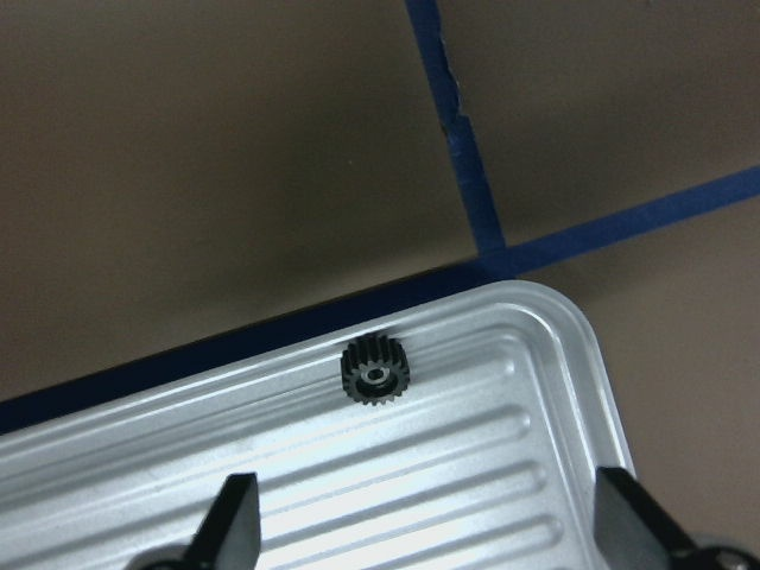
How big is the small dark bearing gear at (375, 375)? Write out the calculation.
Physical span ≈ 2.2 cm
Endpoints: (372, 334), (377, 401)
Apparent span = sqrt((377 - 372)^2 + (401 - 334)^2) = 67 px
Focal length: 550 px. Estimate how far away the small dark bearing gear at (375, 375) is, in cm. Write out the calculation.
Distance = focal length * physical span / apparent span = 550 * 2.2 / 67 = 18.1 cm
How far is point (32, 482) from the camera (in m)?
0.189
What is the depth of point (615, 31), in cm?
18.9
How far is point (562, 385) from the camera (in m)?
0.191
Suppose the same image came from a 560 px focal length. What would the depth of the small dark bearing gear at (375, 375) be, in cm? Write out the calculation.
Distance = focal length * physical span / apparent span = 560 * 2.2 / 67 = 18.4 cm
